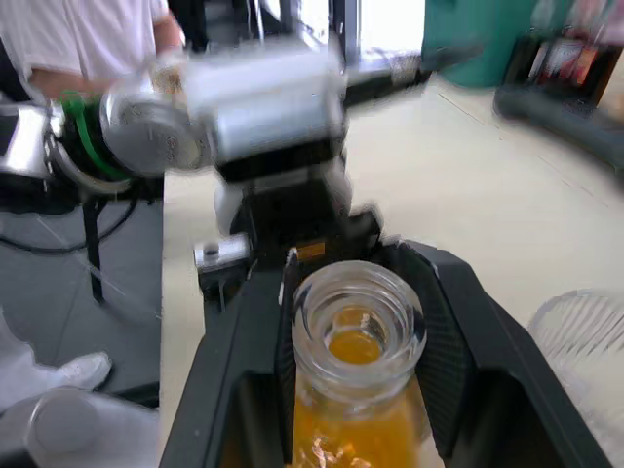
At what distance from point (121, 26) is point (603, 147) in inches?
39.25

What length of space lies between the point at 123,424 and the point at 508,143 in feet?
1.827

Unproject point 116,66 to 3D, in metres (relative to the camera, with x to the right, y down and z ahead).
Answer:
(-0.471, -0.394, 0.913)

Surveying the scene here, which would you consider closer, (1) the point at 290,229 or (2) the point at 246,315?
(2) the point at 246,315

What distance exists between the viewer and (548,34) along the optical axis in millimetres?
469

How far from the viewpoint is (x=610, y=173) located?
0.402 meters

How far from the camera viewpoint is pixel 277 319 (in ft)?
0.218

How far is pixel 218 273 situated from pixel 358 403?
2.84 inches

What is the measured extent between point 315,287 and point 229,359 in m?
0.032

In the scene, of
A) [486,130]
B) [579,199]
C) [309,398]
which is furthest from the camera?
[486,130]

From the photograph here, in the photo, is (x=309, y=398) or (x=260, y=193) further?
(x=260, y=193)

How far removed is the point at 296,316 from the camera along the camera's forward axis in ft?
0.275

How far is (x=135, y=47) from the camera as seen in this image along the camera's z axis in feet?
3.012

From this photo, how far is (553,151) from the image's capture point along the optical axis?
448 millimetres

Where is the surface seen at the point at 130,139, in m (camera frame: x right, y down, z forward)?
(-0.107, -0.053, 0.223)

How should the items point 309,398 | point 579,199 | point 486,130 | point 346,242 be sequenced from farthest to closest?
point 486,130, point 579,199, point 346,242, point 309,398

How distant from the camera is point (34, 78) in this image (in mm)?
871

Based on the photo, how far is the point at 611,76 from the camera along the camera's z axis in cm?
46.8

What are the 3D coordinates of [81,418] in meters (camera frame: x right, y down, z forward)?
(-0.234, 0.192, 0.382)

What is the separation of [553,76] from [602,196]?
7.35 inches

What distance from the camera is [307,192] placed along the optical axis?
145 mm

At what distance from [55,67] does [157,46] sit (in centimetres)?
23.9
